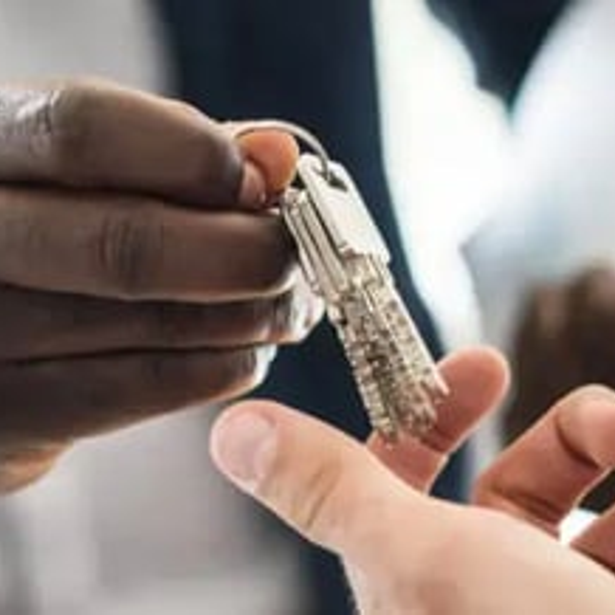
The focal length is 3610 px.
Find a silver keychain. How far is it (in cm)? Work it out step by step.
Position in the image: (359, 291)
Edge pixels: (286, 122), (418, 435)
Apparent span = sqrt((418 - 286)^2 + (435 - 122)^2) = 340 px
True span ≈ 7.7 cm
Distance from the camera = focal length * true span / apparent span = 3610 * 7.7 / 340 = 81.8 cm
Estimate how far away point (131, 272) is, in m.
0.840
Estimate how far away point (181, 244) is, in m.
0.835
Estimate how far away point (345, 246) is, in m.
0.814
